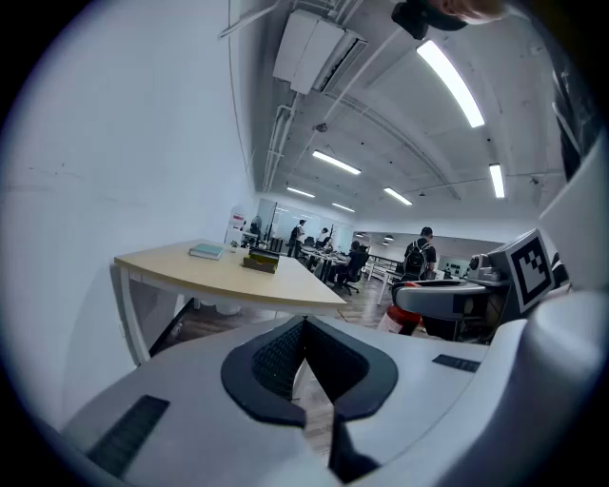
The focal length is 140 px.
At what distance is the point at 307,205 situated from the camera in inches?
227.04

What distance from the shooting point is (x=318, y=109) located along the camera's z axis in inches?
95.95

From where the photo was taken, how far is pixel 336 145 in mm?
3522

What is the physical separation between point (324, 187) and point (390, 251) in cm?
369.7

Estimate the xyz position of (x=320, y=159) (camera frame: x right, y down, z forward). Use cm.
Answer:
(53.6, -284.7, 446.1)

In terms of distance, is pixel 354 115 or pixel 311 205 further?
pixel 311 205

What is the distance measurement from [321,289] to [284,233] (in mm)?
4946

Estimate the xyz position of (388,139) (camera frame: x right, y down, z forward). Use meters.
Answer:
(1.962, -2.418, 2.632)

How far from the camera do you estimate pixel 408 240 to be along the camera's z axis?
471.3 centimetres

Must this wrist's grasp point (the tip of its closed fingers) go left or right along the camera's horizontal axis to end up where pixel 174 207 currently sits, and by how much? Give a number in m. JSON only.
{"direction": "left", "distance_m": 0.903}

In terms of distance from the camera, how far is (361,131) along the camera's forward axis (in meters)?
2.74

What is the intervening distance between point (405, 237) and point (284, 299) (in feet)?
19.10

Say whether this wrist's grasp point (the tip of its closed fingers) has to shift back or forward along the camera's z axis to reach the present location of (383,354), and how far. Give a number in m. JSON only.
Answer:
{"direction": "back", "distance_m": 0.059}

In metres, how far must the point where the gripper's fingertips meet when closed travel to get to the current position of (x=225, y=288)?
0.48

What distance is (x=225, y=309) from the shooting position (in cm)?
142.1

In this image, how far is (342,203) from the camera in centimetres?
576.0

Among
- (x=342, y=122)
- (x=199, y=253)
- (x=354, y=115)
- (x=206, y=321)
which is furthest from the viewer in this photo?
(x=342, y=122)

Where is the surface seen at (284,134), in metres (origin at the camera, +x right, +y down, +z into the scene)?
(-0.370, -2.076, 2.353)

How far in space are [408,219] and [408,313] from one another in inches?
240.52

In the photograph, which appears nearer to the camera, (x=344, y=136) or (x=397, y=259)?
(x=344, y=136)

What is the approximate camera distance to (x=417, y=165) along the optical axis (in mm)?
3027

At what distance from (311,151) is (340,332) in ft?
16.56

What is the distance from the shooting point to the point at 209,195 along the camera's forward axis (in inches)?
54.32

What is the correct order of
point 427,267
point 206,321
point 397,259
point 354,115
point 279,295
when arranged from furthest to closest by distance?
point 397,259
point 354,115
point 427,267
point 206,321
point 279,295

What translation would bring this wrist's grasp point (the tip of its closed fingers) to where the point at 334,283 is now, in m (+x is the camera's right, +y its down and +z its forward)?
(0.780, 1.026, 3.534)

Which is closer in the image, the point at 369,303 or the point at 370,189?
the point at 369,303

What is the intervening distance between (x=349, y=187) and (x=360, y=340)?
646.7 cm
